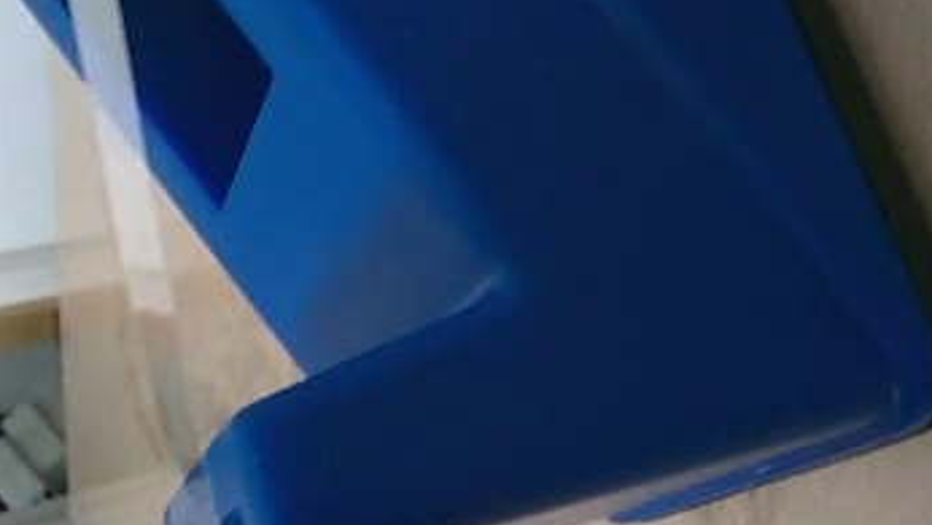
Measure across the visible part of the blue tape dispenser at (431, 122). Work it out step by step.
Physical size ≈ 7.6 cm
Endpoints: (158, 171), (840, 50)
Size in pixels = √((840 - 158)² + (171 - 50)²) = 693 px
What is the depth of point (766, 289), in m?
0.091
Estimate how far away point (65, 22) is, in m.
0.122
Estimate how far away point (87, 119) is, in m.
0.446
